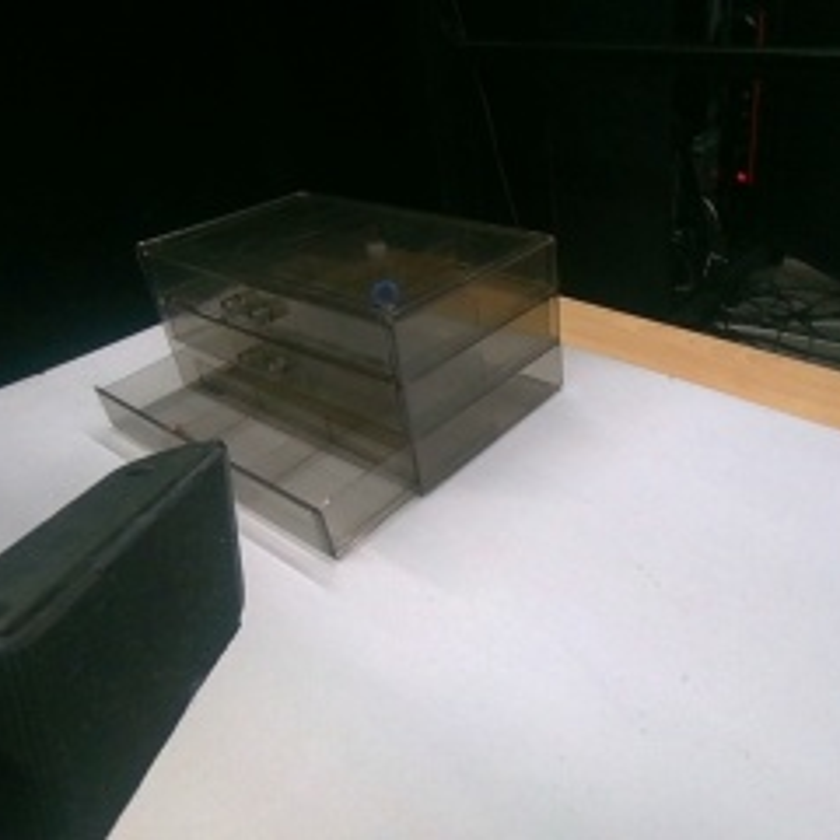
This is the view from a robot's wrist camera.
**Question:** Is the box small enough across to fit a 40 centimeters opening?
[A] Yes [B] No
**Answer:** [A] Yes

